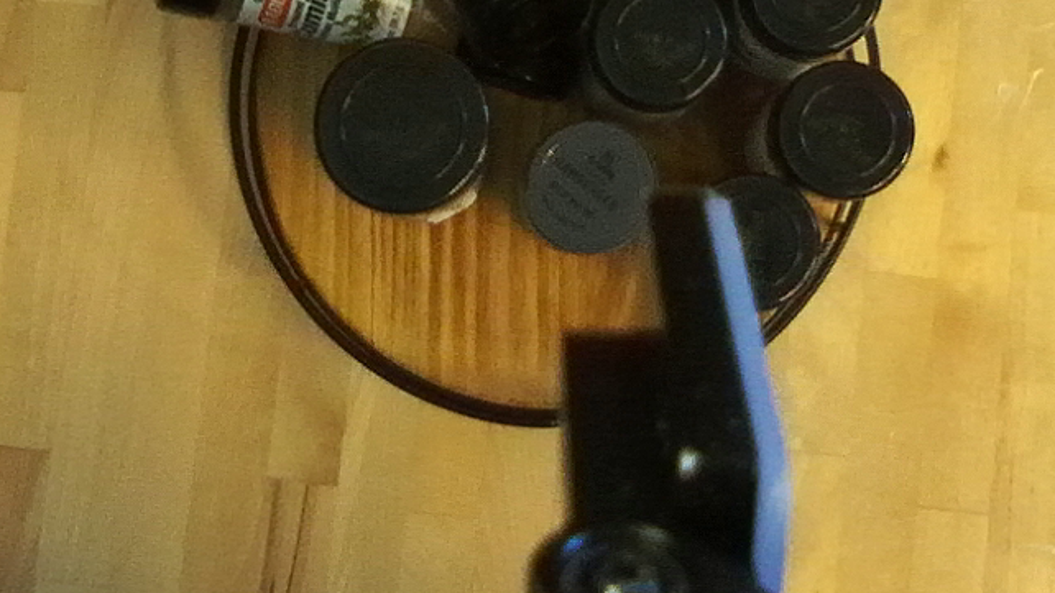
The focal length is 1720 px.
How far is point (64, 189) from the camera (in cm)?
68.2
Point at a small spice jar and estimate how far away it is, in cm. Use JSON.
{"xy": [393, 115], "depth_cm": 53.1}
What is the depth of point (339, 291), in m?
0.664
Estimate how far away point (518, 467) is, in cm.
67.2
